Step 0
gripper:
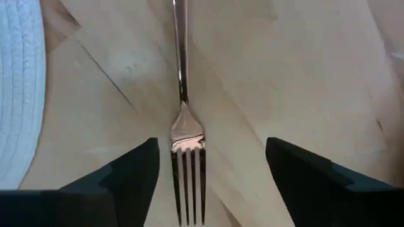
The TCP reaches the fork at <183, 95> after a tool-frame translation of 2.1 centimeters left, 2.2 centimeters up and 2.4 centimeters forward.
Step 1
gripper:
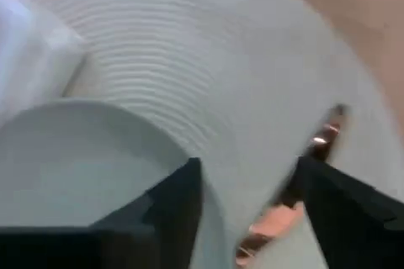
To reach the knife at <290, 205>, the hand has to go right.
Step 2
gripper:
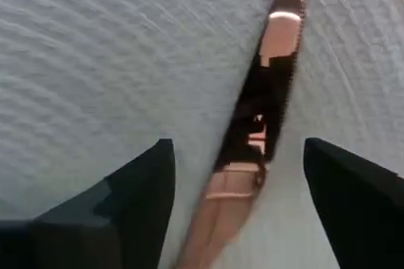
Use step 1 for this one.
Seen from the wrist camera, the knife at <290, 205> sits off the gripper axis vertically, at 5.8 centimeters down.
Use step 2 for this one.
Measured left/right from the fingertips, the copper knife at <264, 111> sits 0.4 centimeters right.
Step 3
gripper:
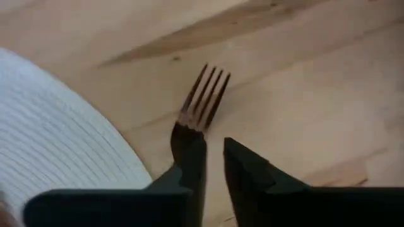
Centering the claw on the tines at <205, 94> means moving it 0.8 centimeters left and 1.9 centimeters up.
